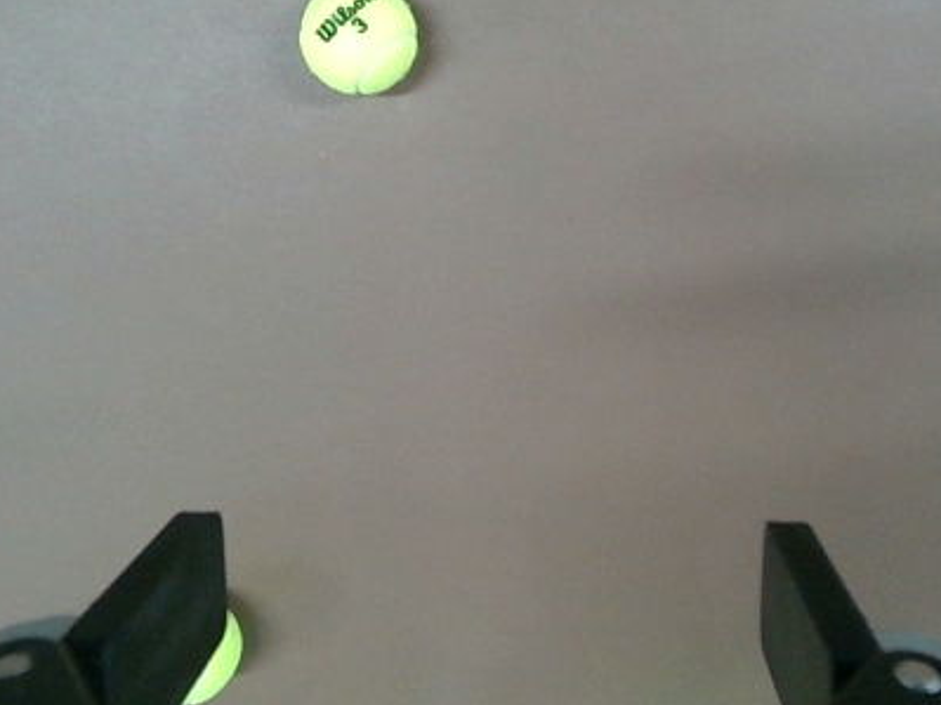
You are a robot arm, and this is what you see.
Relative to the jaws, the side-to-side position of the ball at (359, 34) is 10.0 cm left.
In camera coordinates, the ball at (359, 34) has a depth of 52.0 cm.
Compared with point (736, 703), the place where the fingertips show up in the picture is higher.
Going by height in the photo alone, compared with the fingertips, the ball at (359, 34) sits higher.
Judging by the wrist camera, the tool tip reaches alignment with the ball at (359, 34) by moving up.
